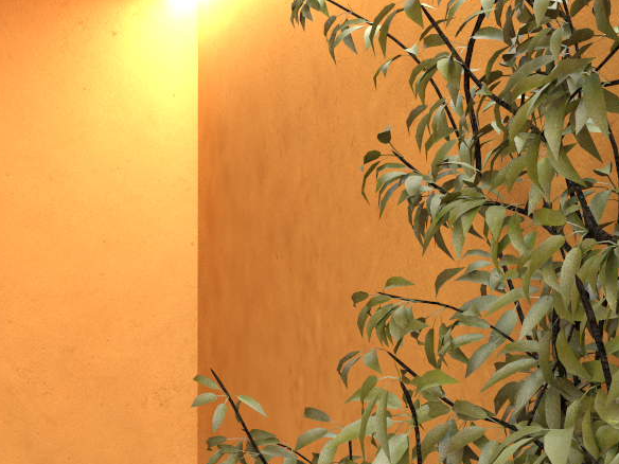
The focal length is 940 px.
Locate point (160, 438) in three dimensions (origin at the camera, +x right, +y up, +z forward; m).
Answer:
(-0.73, -1.01, 4.57)

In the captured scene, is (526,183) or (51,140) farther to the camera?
(51,140)

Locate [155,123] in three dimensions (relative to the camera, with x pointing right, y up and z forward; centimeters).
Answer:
(-75, 53, 455)

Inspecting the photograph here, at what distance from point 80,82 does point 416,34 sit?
2551 mm

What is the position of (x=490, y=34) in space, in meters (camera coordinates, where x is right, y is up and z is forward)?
(0.30, 0.33, 1.59)

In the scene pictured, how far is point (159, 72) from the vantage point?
4.55m

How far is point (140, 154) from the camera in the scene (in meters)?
4.52

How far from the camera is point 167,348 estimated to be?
4577 mm

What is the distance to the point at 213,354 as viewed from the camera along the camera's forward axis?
430cm

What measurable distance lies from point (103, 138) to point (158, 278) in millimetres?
724

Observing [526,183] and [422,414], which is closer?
[422,414]

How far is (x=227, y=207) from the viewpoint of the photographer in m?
4.05

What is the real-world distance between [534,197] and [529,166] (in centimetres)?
19

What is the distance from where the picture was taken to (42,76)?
4.37m

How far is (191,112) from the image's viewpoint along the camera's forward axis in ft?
15.1

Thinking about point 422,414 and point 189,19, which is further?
point 189,19

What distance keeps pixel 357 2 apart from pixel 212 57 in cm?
179

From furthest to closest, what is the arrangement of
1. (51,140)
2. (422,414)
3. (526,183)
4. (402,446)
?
1. (51,140)
2. (526,183)
3. (422,414)
4. (402,446)

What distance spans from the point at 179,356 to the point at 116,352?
0.31m

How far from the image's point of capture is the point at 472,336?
150 cm

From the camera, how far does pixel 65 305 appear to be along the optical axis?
442 cm

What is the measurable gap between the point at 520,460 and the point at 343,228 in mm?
1485

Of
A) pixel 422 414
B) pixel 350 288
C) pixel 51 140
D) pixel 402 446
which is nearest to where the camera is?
pixel 402 446
